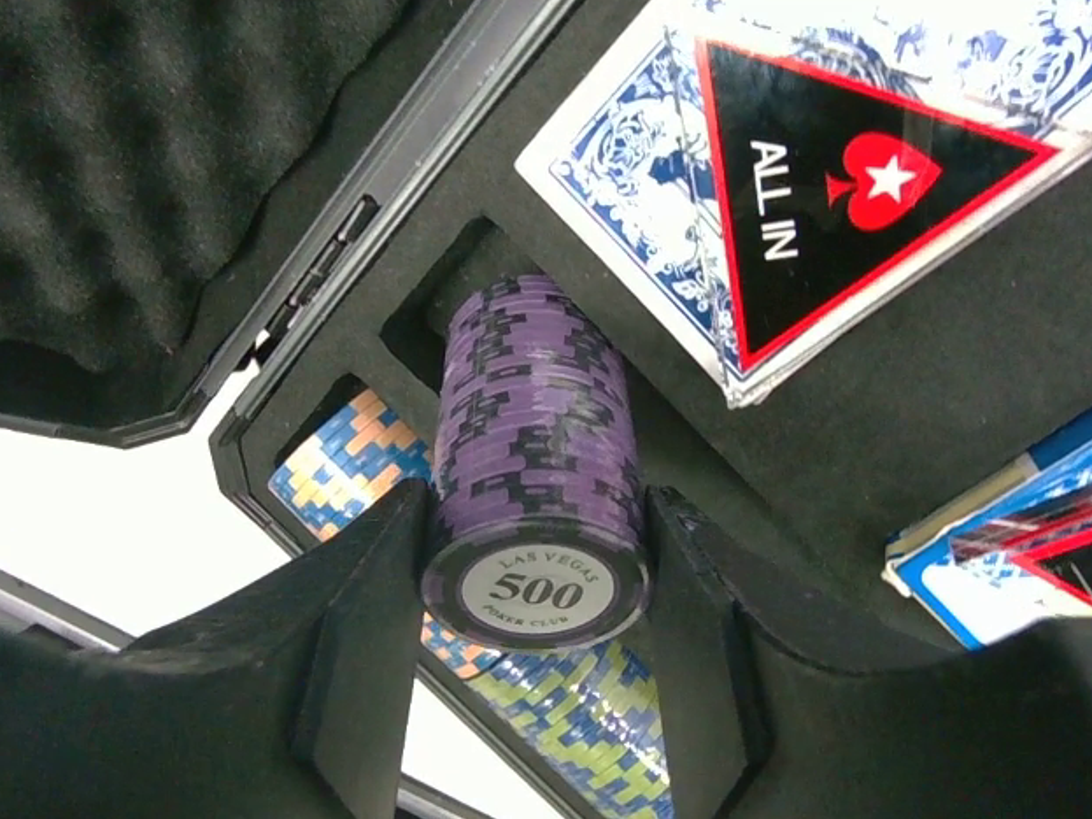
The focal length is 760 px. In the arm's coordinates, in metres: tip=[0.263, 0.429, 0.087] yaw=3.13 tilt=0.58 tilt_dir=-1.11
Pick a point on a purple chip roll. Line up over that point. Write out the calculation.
Purple chip roll: pixel (533, 562)
Going straight down, the gripper lands at: (536, 497)
Error right in the image ≈ 0.007 m
Error up in the image ≈ 0.001 m
Image right, in the arm's axes = (cos(yaw), sin(yaw)) = (cos(3.13), sin(3.13)) = (-1.000, 0.012)
Image up, in the arm's axes = (-sin(yaw), cos(yaw)) = (-0.012, -1.000)
Move = error right × image right + error up × image up = 0.007 × (-1.000, 0.012) + 0.001 × (-0.012, -1.000) = (-0.007, -0.001) m
New position = tip + move = (0.263, 0.429) + (-0.007, -0.001) = (0.256, 0.428) m
Length of the move = √((-0.007)² + (-0.001)²) = 0.007 m
Lined up before the move (within 0.02 m)? 0.007 < 0.02, so yes
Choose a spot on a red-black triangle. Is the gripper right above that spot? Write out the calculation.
Red-black triangle: pixel (791, 111)
Going straight down, the gripper lands at: (536, 497)
Error right in the image ≈ 0.040 m
Error up in the image ≈ 0.071 m
Image right, in the arm's axes = (cos(yaw), sin(yaw)) = (cos(3.13), sin(3.13)) = (-1.000, 0.012)
Image up, in the arm's axes = (-sin(yaw), cos(yaw)) = (-0.012, -1.000)
Move = error right × image right + error up × image up = 0.040 × (-1.000, 0.012) + 0.071 × (-0.012, -1.000) = (-0.041, -0.071) m
New position = tip + move = (0.263, 0.429) + (-0.041, -0.071) = (0.222, 0.358) m
Length of the move = √((-0.041)² + (-0.071)²) = 0.082 m
Lined up (within 0.02 m)? 0.082 ≥ 0.02, so no
